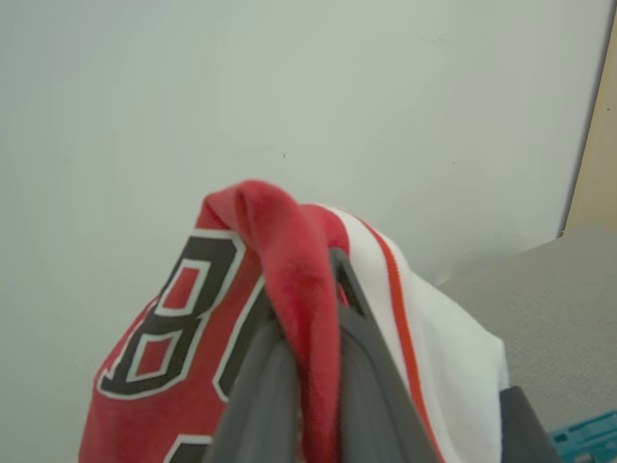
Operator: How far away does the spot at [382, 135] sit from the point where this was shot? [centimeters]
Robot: 85.9 cm
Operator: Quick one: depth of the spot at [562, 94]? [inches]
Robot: 51.4 in
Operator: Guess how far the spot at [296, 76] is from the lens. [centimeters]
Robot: 69.4 cm
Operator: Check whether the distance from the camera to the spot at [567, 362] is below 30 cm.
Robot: no
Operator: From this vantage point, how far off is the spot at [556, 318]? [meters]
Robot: 0.616 m
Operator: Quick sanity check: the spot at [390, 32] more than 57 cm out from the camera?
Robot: yes
